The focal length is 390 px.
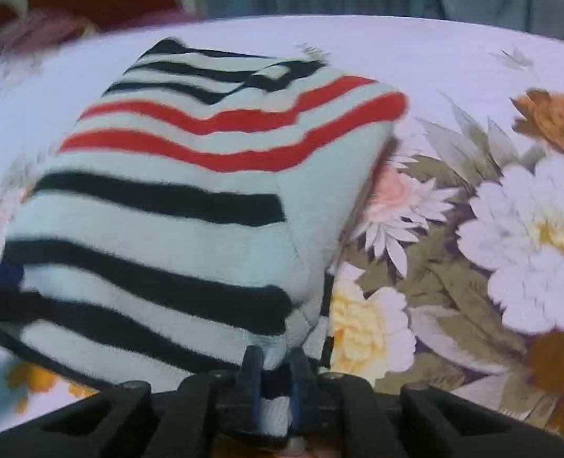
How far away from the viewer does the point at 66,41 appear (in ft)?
4.242

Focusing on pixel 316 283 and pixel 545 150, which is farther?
pixel 545 150

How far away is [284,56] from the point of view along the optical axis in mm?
373

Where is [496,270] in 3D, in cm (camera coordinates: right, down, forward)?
(11.1, 1.9, 17.8)

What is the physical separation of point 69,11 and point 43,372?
2.016 m

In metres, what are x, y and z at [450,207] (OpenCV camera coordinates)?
(0.098, -0.014, 0.213)

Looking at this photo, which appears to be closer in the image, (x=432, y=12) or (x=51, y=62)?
(x=51, y=62)

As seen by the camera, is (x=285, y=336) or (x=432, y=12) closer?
(x=285, y=336)

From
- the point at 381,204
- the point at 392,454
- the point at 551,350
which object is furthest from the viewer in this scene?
the point at 381,204

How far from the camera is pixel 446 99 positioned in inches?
11.43

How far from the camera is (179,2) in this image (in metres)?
1.422

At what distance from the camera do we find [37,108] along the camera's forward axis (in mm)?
409

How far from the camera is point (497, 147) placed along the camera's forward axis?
9.59 inches

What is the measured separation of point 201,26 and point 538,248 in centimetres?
49.3

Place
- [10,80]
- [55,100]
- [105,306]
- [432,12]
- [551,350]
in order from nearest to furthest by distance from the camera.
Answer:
[551,350], [105,306], [55,100], [10,80], [432,12]

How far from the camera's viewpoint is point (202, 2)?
139.8 cm

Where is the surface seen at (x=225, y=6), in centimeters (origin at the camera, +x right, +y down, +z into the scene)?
(-22.5, -91.3, 138.7)

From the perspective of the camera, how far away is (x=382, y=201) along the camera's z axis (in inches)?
8.80

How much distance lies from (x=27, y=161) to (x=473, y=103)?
1.362ft

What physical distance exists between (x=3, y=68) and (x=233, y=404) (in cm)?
80.2

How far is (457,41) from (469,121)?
0.171m

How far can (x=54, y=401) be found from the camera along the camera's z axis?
155 millimetres

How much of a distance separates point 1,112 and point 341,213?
1.688 feet
